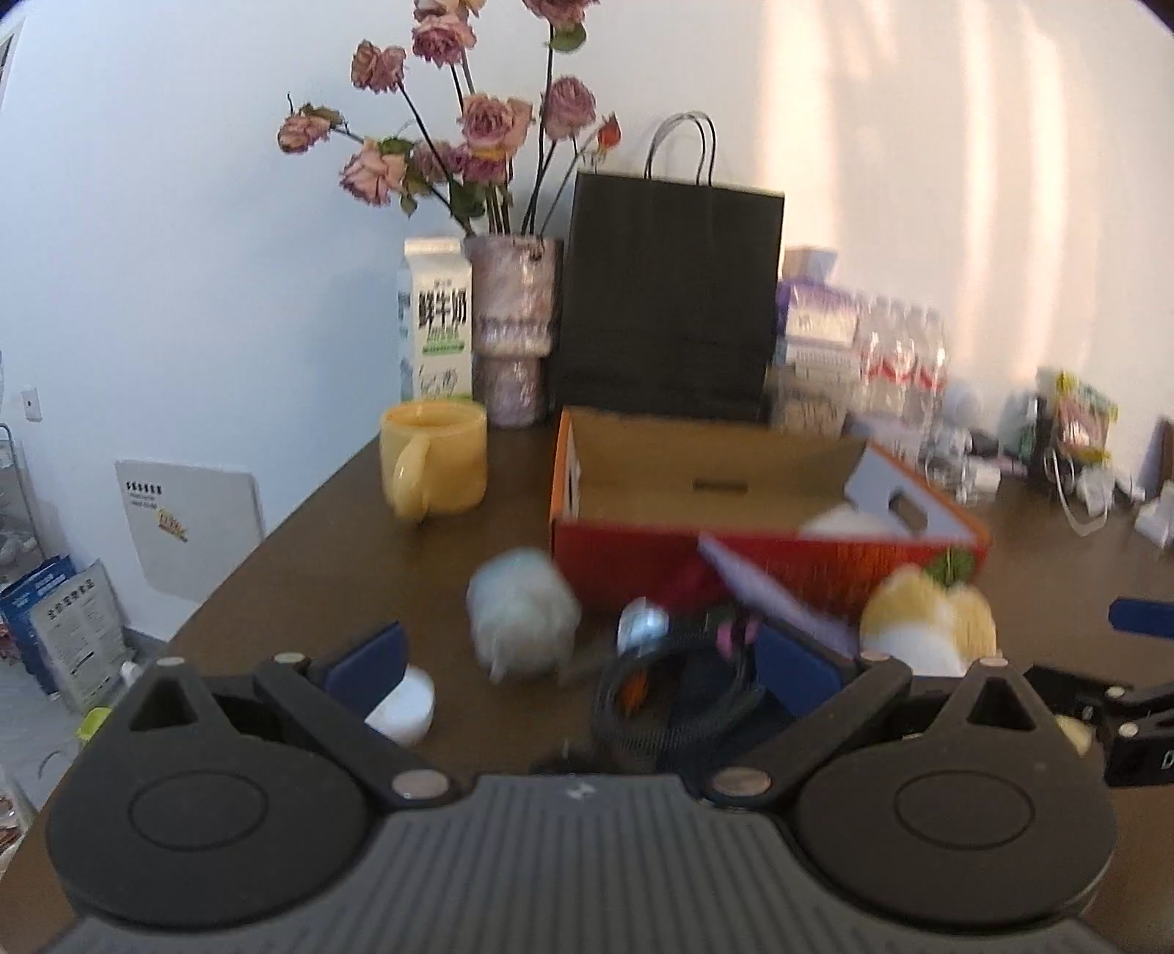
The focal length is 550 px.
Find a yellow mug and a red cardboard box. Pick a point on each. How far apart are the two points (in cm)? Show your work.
Yellow mug: pixel (430, 442), depth ~ 43.3 cm
Red cardboard box: pixel (637, 485), depth ~ 54.9 cm
Gap in the image plane ~ 18.2 cm
Depth gap = 54.9 - 43.3 = 11.6 cm
Total distance = sqrt(gap in the image plane**2 + depth gap**2) = sqrt(18.2**2 + 11.6**2) = 21.6 cm
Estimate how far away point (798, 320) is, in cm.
59.4
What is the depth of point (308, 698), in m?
0.077
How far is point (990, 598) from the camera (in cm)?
38.5
